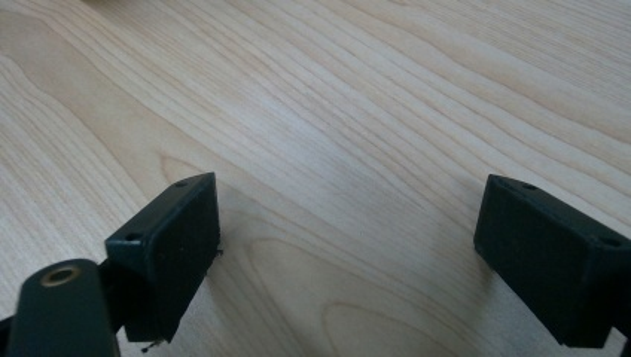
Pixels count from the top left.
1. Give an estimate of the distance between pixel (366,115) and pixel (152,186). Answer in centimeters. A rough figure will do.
8 cm.
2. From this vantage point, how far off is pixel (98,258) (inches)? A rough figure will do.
4 in.
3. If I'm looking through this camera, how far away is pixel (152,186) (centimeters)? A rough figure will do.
12 cm.
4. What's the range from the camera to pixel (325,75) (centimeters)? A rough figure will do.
14 cm.
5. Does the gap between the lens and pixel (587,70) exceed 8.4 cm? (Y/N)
Y.
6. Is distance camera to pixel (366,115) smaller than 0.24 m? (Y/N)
Y.
